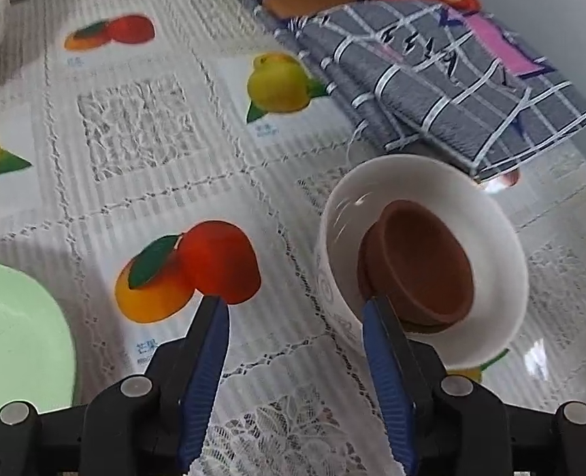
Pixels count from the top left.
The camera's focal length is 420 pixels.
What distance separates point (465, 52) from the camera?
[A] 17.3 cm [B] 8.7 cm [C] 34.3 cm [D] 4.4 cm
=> [C]
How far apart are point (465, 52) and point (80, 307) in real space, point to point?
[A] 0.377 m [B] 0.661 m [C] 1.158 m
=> [A]
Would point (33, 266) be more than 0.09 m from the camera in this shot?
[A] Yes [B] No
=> [A]
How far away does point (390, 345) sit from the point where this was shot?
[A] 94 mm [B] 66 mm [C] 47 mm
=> [A]
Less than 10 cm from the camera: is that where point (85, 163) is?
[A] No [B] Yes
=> [A]
